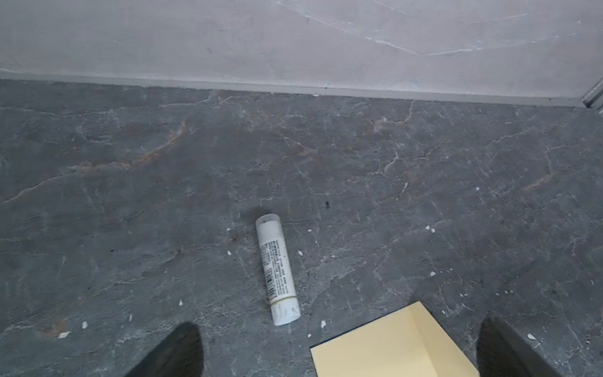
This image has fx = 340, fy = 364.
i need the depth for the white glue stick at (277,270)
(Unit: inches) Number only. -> 13.1
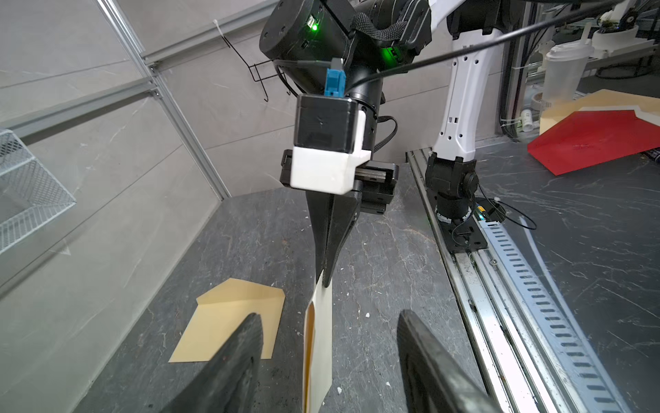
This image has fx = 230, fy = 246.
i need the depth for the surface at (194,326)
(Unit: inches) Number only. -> 19.4
